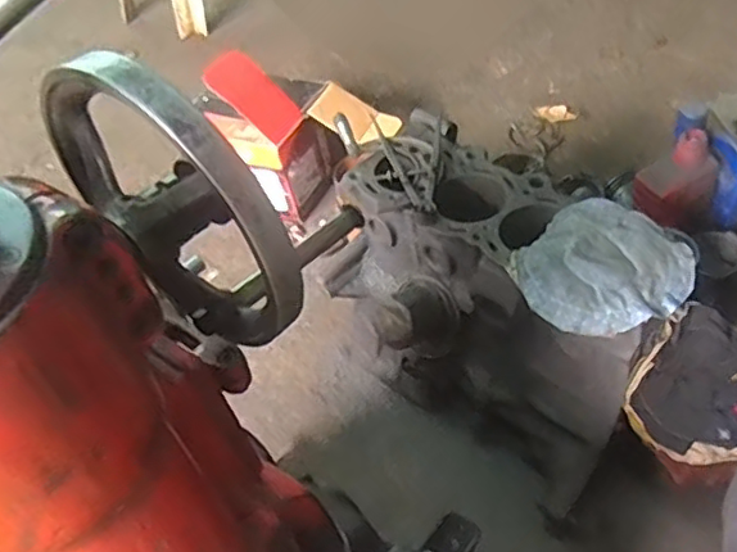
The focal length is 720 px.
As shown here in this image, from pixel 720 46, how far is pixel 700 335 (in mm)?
1018

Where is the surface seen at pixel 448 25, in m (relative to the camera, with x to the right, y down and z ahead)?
(0.199, -0.597, 1.729)

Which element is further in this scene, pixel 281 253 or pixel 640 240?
pixel 640 240

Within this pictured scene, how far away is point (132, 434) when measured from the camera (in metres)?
0.271

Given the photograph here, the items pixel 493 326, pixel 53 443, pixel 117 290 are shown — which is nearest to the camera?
pixel 53 443

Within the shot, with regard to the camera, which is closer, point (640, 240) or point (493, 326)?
point (640, 240)

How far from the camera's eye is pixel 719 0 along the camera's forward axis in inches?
62.74

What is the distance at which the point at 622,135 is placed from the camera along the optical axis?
130.4 cm

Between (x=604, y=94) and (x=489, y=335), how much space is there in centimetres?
79.5

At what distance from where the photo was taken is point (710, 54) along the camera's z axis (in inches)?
56.99

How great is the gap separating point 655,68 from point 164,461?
1.410 m

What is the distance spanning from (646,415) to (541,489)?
0.205 metres

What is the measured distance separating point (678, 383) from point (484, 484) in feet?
0.942

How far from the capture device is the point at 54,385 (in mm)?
231

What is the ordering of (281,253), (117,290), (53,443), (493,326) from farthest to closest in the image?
(493,326) > (281,253) > (117,290) > (53,443)

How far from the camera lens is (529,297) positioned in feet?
2.316

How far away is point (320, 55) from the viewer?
5.797ft

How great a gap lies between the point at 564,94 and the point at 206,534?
1.259m

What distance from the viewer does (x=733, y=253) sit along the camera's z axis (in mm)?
955

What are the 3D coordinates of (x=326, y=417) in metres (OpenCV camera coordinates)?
(-0.051, 0.190, 0.972)

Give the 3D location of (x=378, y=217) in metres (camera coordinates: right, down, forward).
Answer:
(0.016, -0.068, 0.862)

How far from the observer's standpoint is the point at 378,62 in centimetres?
177.0

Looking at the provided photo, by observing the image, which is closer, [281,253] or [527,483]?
[281,253]
